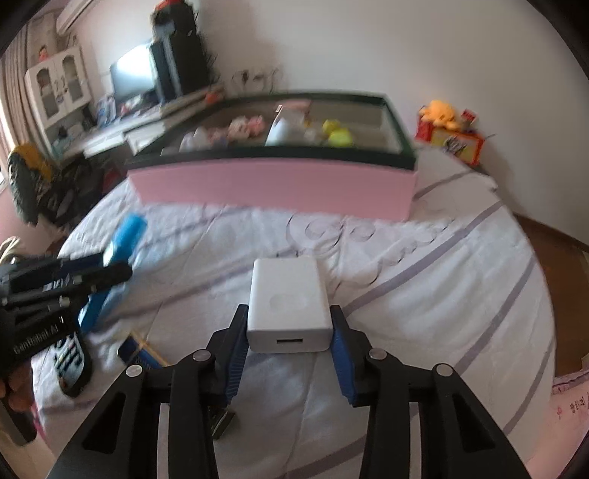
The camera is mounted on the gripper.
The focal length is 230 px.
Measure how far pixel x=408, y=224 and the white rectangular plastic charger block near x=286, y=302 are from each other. ~12.0cm
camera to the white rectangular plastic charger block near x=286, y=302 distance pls ~10.4cm
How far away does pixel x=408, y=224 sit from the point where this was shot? ~16.7cm
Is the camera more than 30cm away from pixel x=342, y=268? nope
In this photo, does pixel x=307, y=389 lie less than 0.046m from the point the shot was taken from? nope
